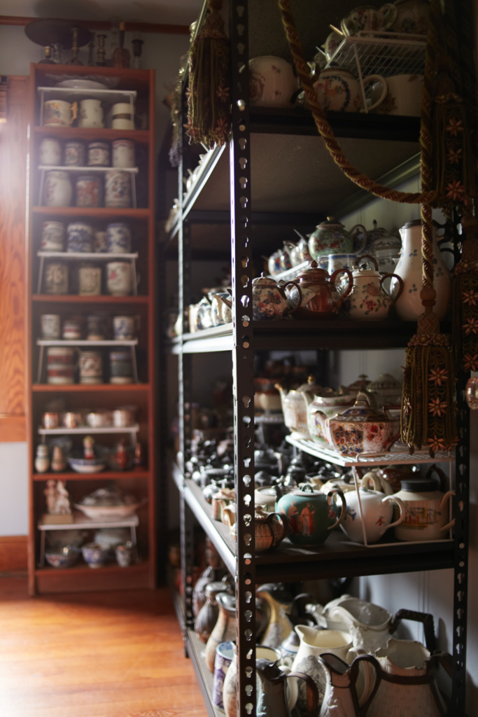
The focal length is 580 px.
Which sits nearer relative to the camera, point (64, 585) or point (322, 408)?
point (322, 408)

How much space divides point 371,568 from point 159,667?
3.56ft

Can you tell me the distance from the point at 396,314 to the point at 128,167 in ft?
6.14

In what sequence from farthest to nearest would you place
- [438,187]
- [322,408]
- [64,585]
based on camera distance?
[64,585] > [322,408] > [438,187]

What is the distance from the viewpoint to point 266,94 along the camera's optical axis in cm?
122

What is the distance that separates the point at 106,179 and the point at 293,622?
2.10m

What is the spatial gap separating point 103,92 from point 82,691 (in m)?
2.41

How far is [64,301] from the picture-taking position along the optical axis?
270 centimetres

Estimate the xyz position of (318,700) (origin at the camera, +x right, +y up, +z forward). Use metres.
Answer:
(0.18, -0.78, 1.32)

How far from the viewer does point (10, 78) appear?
9.20 feet

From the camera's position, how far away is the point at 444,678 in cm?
146

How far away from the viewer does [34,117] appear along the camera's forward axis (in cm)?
260

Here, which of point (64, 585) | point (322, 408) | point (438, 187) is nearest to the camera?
point (438, 187)

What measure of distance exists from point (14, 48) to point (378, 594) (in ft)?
9.45

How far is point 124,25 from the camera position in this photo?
278 centimetres

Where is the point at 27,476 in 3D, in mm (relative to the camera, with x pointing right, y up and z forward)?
(-1034, -577, 2844)

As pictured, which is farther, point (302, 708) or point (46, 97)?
point (46, 97)

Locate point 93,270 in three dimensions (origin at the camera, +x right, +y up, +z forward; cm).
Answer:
(-69, 41, 274)

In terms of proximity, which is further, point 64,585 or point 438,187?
point 64,585

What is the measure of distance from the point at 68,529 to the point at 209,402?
0.91 meters

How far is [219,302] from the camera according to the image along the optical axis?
150 cm

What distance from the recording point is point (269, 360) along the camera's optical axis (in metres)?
2.65

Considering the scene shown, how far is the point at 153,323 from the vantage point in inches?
108
